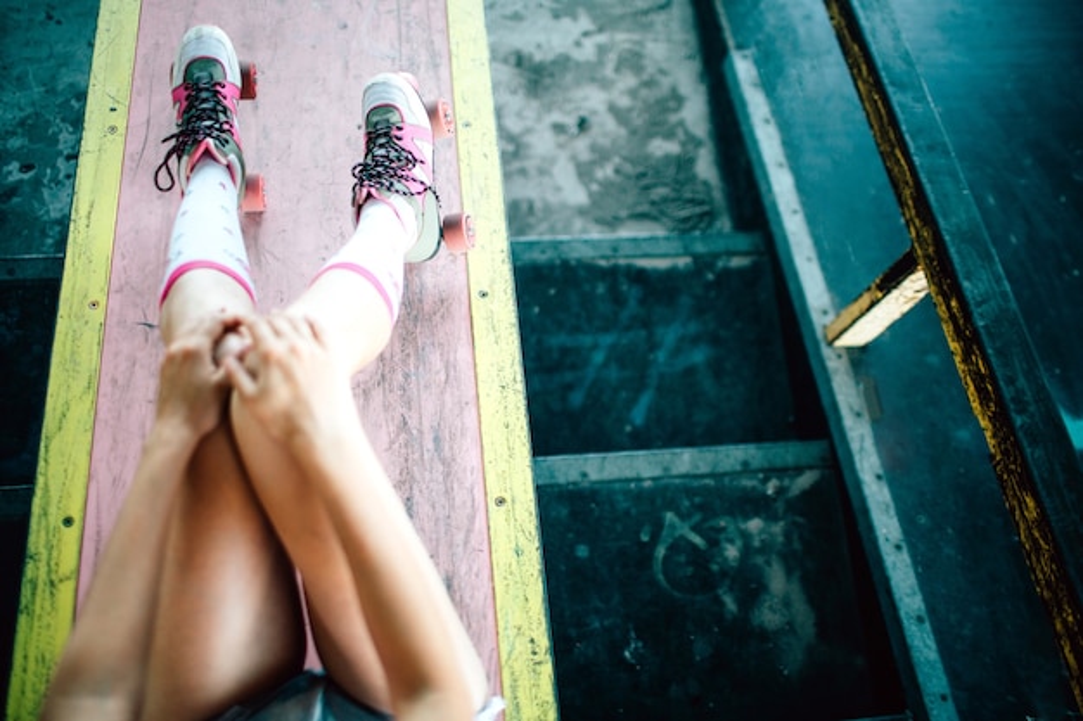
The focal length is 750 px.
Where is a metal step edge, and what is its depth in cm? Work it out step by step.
Location: (682, 462)
Opposite edges: (537, 472), (831, 452)
Span in the image = sqrt((831 - 537)^2 + (472 - 452)^2) = 295 px
Real span ≈ 55.0 cm
Depth = focal length * real span / span in the image = 750 * 55.0 / 295 = 139.8 cm
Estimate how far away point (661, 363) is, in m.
1.573
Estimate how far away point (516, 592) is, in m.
1.073
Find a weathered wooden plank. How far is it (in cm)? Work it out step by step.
Location: (879, 305)
Opposite edges: (833, 344), (919, 268)
Span in the image = sqrt((919 - 833)^2 + (344 - 268)^2) = 115 px
Real span ≈ 20.1 cm
Depth = focal length * real span / span in the image = 750 * 20.1 / 115 = 131.1 cm
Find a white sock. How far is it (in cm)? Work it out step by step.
Location: (208, 230)
Opposite edges: (206, 267), (211, 161)
Span in the image = sqrt((211 - 206)^2 + (267 - 161)^2) = 106 px
Real span ≈ 13.9 cm
Depth = focal length * real span / span in the image = 750 * 13.9 / 106 = 98.3 cm
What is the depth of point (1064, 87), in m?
1.589
